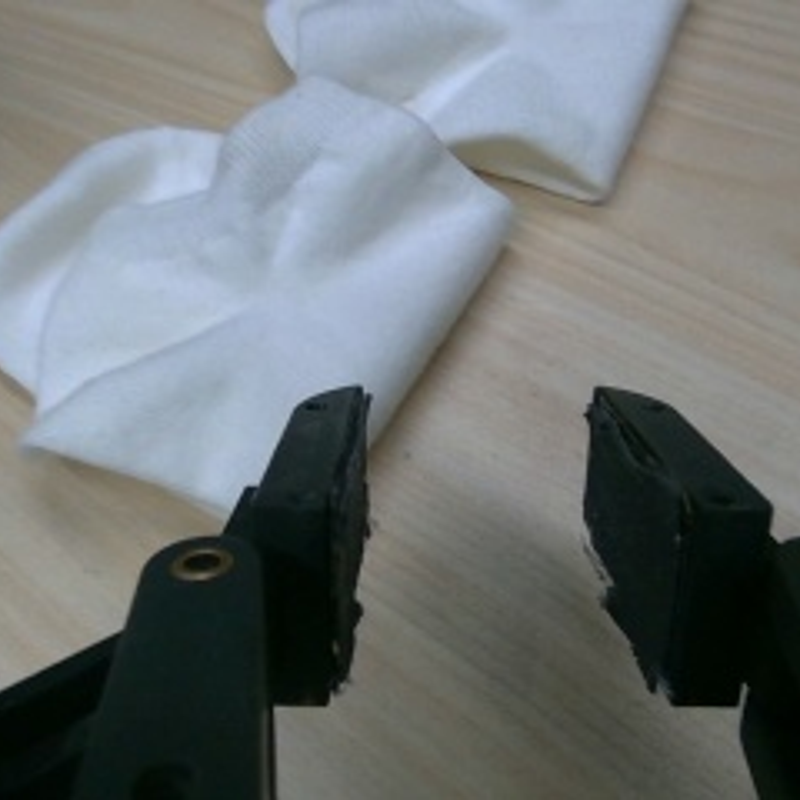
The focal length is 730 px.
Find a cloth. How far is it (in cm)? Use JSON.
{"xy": [231, 275], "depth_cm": 13.7}
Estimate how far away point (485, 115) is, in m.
0.15
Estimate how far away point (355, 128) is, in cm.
13.5
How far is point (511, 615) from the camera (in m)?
0.12
